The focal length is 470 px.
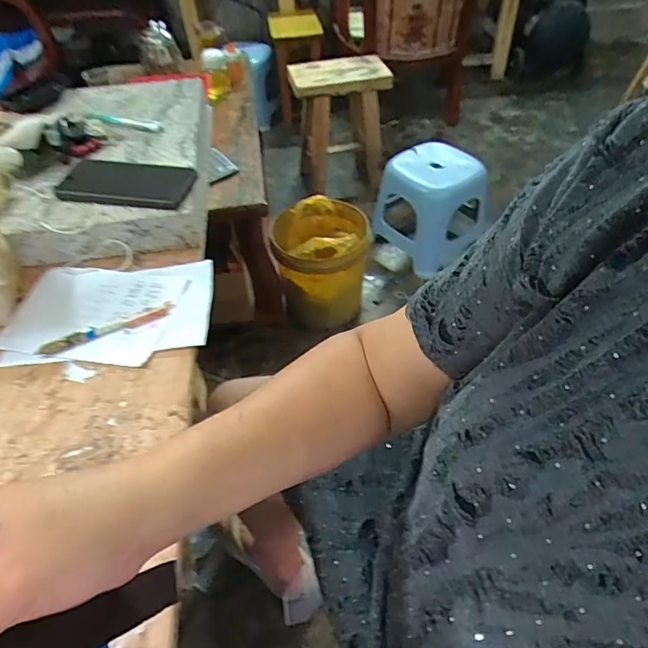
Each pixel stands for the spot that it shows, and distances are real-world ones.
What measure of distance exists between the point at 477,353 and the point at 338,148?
1.80 meters

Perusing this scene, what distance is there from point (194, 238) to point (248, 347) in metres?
0.79

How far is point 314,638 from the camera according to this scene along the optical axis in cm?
90.4

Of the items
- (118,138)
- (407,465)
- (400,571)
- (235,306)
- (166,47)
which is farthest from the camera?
(166,47)

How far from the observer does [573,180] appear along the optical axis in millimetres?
235

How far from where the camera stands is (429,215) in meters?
1.52

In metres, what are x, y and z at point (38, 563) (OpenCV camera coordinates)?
(-0.108, 0.090, 0.178)

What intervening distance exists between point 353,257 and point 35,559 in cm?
112.7

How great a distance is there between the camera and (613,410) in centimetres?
20.7

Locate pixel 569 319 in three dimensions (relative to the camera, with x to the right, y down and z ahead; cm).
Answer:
(11.5, -0.2, 22.1)

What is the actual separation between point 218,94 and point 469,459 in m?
1.49

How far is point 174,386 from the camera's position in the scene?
457 millimetres

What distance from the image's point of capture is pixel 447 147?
153.9cm

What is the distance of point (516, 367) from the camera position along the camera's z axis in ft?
0.80

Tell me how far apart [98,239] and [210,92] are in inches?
40.78

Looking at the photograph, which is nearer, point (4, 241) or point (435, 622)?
point (435, 622)

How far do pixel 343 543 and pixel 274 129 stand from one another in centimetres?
183.9

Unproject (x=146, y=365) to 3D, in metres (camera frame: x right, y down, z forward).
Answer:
(-0.179, 0.042, 0.474)

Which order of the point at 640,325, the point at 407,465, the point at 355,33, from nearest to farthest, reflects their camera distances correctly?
the point at 640,325
the point at 407,465
the point at 355,33

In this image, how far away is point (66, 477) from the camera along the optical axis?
21.0 cm

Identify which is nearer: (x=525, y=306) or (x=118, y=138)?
(x=525, y=306)

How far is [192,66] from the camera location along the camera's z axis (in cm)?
150.6

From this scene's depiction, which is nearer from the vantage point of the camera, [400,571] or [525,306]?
[525,306]
